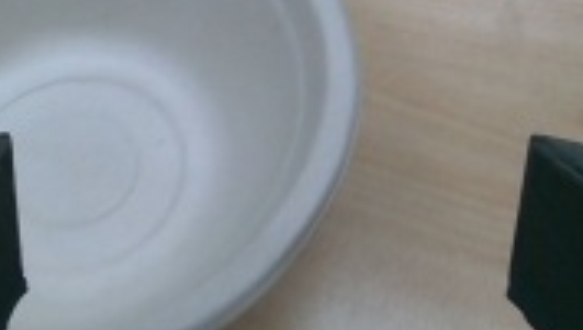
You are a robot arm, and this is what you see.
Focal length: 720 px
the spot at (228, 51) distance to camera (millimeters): 187
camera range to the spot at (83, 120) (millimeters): 188
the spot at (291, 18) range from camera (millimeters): 169
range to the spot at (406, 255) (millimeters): 175
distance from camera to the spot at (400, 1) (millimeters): 217
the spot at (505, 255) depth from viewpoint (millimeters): 177
